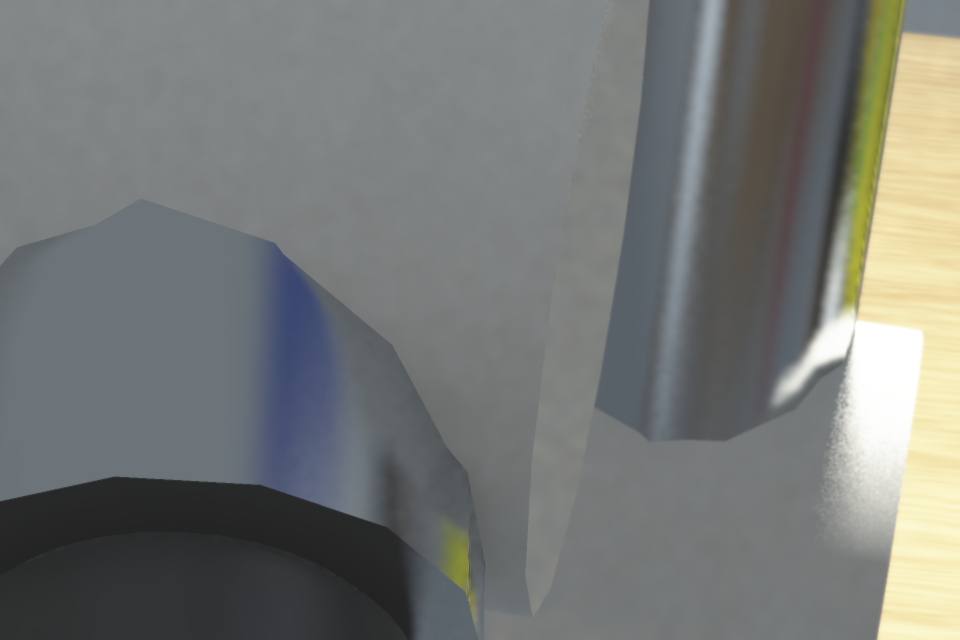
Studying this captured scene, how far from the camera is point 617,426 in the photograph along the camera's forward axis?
2.245 ft

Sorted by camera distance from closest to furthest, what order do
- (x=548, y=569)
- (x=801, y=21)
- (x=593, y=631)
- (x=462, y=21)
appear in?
(x=462, y=21) → (x=548, y=569) → (x=801, y=21) → (x=593, y=631)

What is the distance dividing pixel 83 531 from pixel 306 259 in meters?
0.042

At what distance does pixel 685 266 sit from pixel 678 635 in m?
0.084

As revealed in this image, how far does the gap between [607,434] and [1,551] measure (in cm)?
33.2

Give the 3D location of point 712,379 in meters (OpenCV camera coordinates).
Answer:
(0.050, 0.013, 0.677)

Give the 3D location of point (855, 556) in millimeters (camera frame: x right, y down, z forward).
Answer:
(81, 51, 676)

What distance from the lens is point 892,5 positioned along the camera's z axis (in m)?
0.661

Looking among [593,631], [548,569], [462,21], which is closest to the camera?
[462,21]

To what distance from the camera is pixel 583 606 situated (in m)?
0.689

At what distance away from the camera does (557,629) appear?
2.280 ft

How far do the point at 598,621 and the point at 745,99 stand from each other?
0.122m

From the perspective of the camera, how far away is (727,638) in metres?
0.686

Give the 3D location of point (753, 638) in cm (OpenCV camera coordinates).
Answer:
(6.0, 7.0, 68.5)

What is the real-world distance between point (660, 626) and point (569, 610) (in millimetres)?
20

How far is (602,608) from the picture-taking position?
2.258ft

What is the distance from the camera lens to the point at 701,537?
679mm

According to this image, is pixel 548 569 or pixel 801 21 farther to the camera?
pixel 801 21

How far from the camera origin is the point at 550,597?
0.689m

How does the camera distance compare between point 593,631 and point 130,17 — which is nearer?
point 130,17

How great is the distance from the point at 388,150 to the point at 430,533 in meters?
0.046

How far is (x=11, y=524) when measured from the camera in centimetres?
35.9

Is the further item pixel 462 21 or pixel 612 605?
pixel 612 605
